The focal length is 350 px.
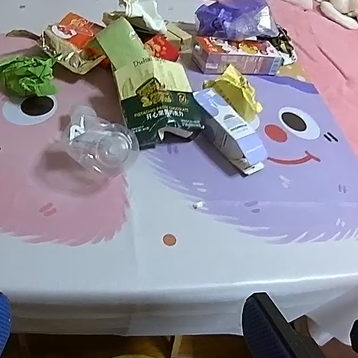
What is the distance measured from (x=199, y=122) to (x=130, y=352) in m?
0.70

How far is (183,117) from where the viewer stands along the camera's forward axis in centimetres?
37.7

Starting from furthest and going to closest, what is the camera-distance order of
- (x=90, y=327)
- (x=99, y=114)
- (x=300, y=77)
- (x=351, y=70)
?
(x=351, y=70)
(x=300, y=77)
(x=99, y=114)
(x=90, y=327)

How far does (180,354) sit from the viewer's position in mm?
871

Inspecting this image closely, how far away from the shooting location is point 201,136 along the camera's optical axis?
387mm

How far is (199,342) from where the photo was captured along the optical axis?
2.982 feet

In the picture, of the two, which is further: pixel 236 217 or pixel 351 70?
pixel 351 70

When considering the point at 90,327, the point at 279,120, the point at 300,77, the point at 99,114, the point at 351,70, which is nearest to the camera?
the point at 90,327

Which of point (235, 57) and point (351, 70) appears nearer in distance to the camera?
point (235, 57)

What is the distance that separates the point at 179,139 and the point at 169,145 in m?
0.02

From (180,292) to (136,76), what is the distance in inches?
9.61

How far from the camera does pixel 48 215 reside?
283 millimetres

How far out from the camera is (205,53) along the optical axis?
0.50 meters

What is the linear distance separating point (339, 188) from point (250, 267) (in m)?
0.17

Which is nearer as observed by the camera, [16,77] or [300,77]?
[16,77]

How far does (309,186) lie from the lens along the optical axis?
37.8cm

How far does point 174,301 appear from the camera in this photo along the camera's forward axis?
0.876 ft

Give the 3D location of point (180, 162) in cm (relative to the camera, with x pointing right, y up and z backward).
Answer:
(0.2, 1.7, -35.6)

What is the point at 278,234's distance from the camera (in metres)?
0.33

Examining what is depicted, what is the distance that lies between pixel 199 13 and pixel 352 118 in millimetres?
476

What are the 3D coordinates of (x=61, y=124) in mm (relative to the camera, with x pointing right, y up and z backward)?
(-123, 60, -358)

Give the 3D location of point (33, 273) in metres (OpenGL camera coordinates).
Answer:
(-0.111, -0.072, -0.246)

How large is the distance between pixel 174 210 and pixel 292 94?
0.31m
